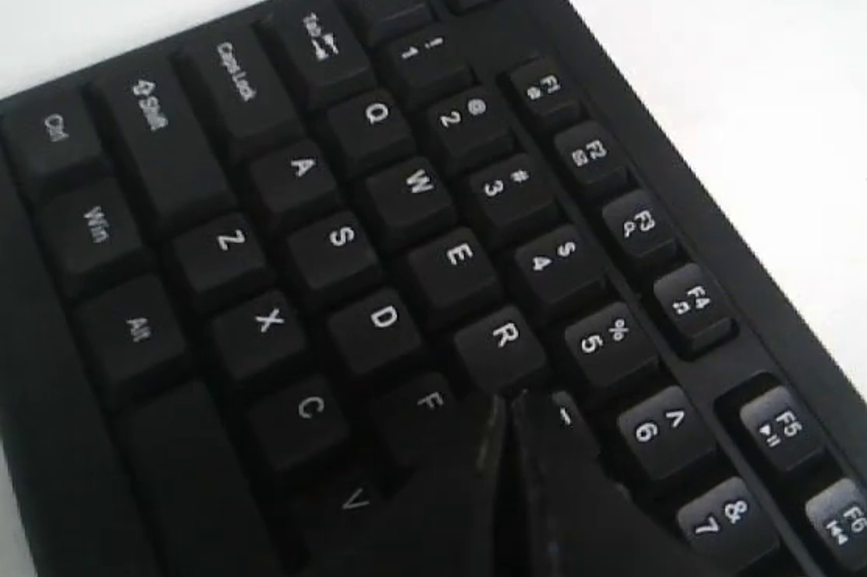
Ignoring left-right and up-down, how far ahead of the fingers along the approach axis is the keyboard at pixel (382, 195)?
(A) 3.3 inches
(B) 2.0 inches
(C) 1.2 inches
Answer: (B) 2.0 inches
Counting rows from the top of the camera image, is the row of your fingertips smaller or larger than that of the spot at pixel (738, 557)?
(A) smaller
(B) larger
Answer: (A) smaller
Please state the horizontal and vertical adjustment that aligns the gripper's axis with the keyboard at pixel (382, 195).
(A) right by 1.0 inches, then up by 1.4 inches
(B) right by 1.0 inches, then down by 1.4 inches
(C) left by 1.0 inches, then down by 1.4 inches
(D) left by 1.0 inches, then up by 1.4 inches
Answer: (D) left by 1.0 inches, then up by 1.4 inches
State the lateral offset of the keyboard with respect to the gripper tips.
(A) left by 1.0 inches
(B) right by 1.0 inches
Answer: (A) left by 1.0 inches
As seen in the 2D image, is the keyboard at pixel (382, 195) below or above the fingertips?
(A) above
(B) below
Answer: (A) above
